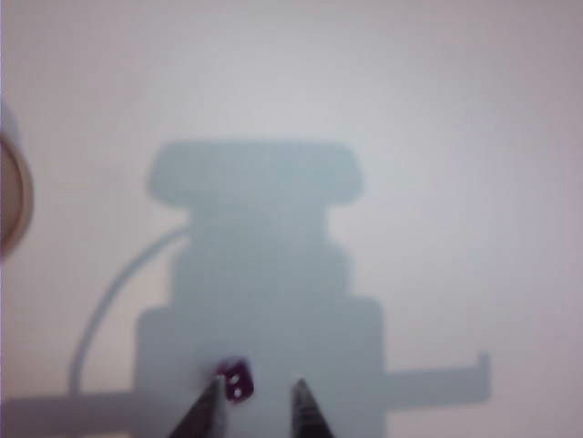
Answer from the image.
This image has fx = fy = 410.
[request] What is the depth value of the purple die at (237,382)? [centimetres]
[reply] approximately 14.9 cm
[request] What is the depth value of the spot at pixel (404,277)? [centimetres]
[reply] approximately 17.5 cm
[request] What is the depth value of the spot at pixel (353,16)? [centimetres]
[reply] approximately 18.7 cm
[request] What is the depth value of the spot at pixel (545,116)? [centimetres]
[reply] approximately 19.5 cm
